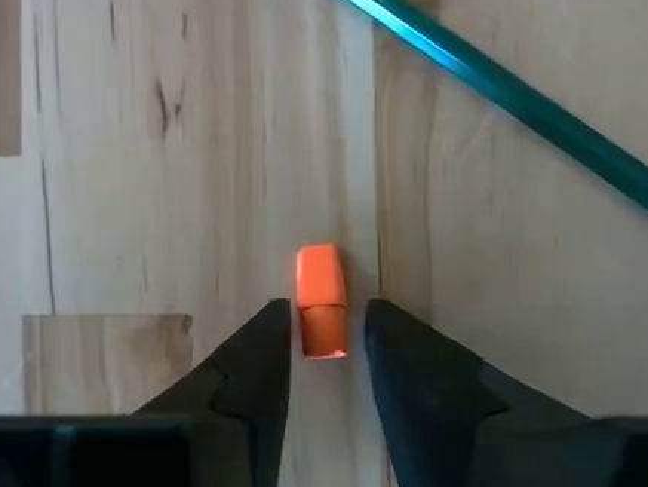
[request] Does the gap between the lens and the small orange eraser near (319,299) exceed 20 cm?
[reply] no
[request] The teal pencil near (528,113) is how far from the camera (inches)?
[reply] 4.1 in
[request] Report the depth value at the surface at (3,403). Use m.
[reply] 0.111 m
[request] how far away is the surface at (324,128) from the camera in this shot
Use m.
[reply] 0.109 m
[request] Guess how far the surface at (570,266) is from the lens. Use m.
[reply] 0.107 m
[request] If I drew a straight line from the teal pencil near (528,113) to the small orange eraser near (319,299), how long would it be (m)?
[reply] 0.059 m
